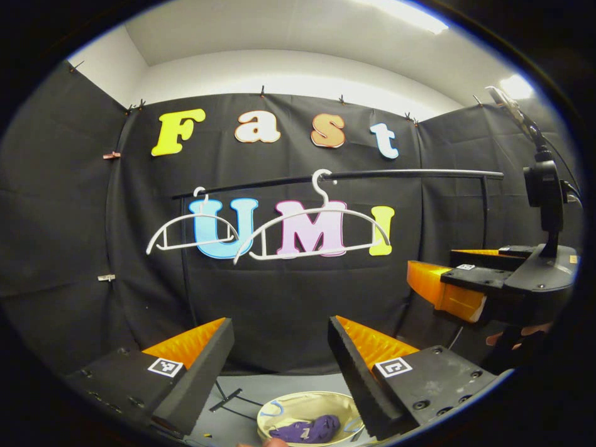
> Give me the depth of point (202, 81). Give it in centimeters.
About 99.0 centimeters from the camera.
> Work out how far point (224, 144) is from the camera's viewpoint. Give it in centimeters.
Estimated at 87.0 centimeters.
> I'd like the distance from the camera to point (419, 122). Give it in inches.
Depth: 45.4 inches.
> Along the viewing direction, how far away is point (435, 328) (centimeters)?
Estimated at 77.0 centimeters.
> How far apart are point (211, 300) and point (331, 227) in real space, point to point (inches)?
roughly 28.1 inches
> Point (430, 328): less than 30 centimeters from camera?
No.
